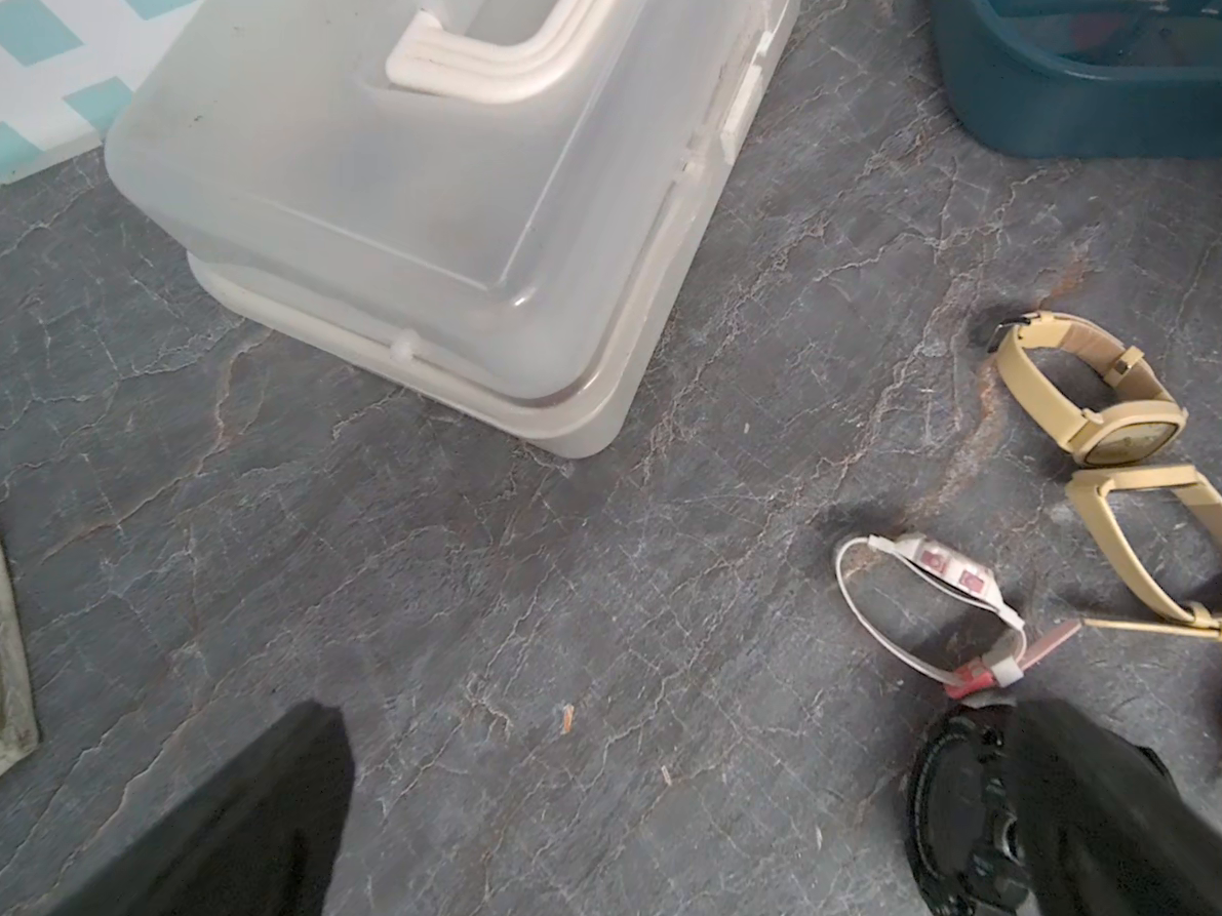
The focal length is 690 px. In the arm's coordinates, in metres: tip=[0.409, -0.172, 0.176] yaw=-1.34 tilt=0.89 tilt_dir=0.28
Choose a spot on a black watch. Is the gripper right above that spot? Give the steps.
Black watch: pixel (968, 814)
Where the gripper would land: (695, 707)
Error right in the picture: about 0.078 m
Error up in the picture: about -0.026 m
Picture right, in the arm's axes = (cos(yaw), sin(yaw)) = (cos(-1.34), sin(-1.34)) = (0.229, -0.973)
Picture up, in the arm's axes = (-sin(yaw), cos(yaw)) = (0.973, 0.229)
Move = error right * picture right + error up * picture up = 0.078 * (0.229, -0.973) + (-0.026) * (0.973, 0.229) = (-0.007, -0.082) m
Goal = tip + move = (0.409, -0.172) + (-0.007, -0.082) = (0.402, -0.254) m
Distance to move = sqrt((-0.007)^2 + (-0.082)^2) = 0.082 m
Lined up (within 0.02 m)? 0.082 >= 0.02, so no
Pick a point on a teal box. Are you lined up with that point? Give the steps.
Teal box: pixel (1164, 103)
Where the gripper would land: (695, 707)
Error right in the picture: about 0.184 m
Error up in the picture: about 0.197 m
Picture right, in the arm's axes = (cos(yaw), sin(yaw)) = (cos(-1.34), sin(-1.34)) = (0.229, -0.973)
Picture up, in the arm's axes = (-sin(yaw), cos(yaw)) = (0.973, 0.229)
Move = error right * picture right + error up * picture up = 0.184 * (0.229, -0.973) + 0.197 * (0.973, 0.229) = (0.234, -0.134) m
Goal = tip + move = (0.409, -0.172) + (0.234, -0.134) = (0.643, -0.306) m
Distance to move = sqrt(0.234^2 + (-0.134)^2) = 0.270 m
Lined up (within 0.02 m)? 0.270 >= 0.02, so no
